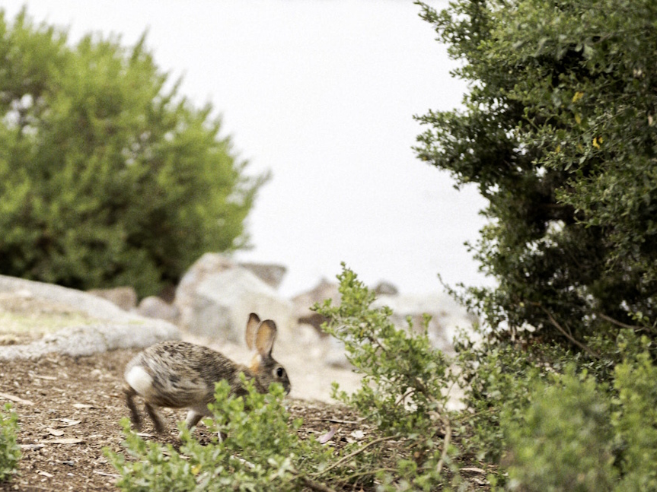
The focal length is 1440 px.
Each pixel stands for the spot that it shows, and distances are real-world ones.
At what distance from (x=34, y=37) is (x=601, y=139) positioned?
24.3m

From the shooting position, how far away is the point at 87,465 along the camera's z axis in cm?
832

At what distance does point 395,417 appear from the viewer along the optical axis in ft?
24.4

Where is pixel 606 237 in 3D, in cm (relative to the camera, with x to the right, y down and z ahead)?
(204, -6, 1055)

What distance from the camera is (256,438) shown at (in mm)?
6558

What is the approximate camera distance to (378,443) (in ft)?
25.9

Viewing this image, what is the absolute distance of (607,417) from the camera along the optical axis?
6.72m

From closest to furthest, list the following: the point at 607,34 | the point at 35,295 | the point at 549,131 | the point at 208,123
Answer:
the point at 607,34, the point at 549,131, the point at 35,295, the point at 208,123

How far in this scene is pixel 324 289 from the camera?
33250mm

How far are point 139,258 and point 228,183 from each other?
386 centimetres

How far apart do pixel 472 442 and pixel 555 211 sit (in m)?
4.10

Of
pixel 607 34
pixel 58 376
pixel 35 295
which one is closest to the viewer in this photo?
pixel 607 34

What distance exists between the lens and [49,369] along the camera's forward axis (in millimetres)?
12860

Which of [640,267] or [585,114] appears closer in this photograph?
[585,114]

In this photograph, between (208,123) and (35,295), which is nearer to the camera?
(35,295)

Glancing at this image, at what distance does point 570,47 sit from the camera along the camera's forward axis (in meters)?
7.66

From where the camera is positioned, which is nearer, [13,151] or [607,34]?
[607,34]

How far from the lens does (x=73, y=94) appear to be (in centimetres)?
2866

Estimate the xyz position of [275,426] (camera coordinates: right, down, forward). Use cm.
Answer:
(-25, 84, 673)

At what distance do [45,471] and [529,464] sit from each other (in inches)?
145

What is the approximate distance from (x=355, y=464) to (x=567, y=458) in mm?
2695

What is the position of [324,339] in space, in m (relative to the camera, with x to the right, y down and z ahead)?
(-0.07, 1.71, 26.25)

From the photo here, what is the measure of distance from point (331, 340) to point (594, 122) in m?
17.9
